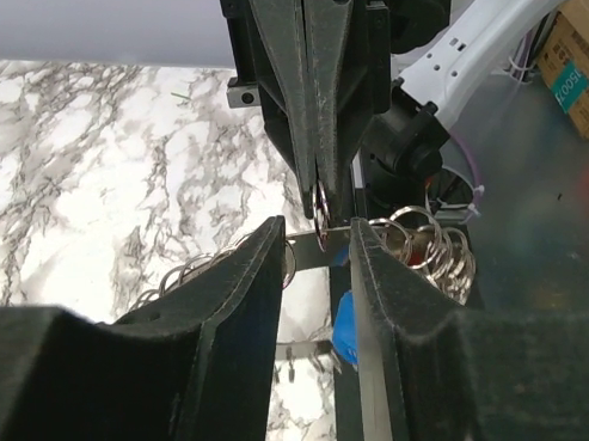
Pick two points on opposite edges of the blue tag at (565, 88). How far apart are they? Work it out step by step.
Real size ≈ 5.4 cm
Edge pixels: (557, 99), (580, 72)
Size in the image = √((580 - 557)² + (99 - 72)²) = 35 px
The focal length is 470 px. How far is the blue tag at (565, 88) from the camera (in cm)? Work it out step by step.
Distance from the camera = focal length · real size / size in the image = 470 · 5.4 / 35 = 72.5 cm
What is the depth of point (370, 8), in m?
0.199
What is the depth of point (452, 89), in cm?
44.4
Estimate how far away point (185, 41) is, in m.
0.734
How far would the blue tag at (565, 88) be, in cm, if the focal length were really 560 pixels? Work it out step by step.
Distance from the camera = focal length · real size / size in the image = 560 · 5.4 / 35 = 86.4 cm
